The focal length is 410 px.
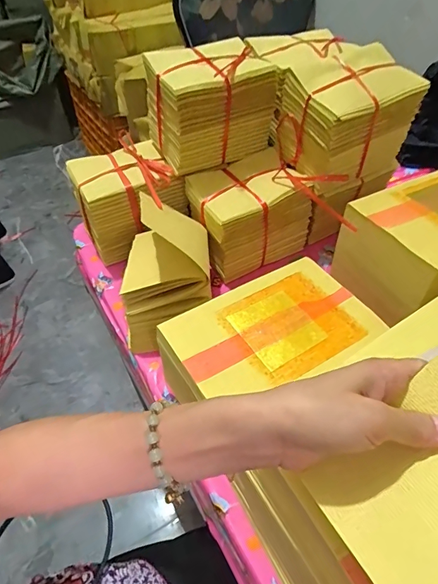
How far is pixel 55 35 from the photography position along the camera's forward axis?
73.90 inches

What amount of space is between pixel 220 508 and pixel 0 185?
220.8 cm

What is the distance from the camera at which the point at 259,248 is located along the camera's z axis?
653 mm

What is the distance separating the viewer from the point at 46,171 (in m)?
2.123

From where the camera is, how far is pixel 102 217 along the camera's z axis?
0.631m

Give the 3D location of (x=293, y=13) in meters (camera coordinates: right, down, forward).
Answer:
(0.228, -0.854, 1.261)

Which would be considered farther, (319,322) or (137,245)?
(137,245)

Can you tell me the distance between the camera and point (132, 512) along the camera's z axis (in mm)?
1118

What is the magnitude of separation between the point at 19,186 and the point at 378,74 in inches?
77.25

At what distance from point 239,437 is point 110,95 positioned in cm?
175.1

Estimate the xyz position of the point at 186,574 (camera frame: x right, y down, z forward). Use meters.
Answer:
(-0.048, 0.411, 0.600)

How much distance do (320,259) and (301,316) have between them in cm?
23.1

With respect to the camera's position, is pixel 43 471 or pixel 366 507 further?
pixel 43 471

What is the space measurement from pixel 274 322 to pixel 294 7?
118.1 centimetres

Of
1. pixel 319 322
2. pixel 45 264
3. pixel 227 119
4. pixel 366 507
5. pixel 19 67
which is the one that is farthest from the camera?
pixel 19 67

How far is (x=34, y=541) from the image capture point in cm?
107.8

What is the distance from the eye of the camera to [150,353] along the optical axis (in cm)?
57.9

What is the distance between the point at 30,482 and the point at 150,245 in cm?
37.6

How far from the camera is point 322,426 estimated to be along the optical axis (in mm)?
230

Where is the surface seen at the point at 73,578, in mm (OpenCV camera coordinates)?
(-185, 364, 522)

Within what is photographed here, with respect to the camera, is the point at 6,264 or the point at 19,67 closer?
the point at 6,264

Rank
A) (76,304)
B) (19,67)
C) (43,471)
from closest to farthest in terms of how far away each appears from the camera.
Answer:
(43,471)
(76,304)
(19,67)

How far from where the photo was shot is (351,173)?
62.5cm
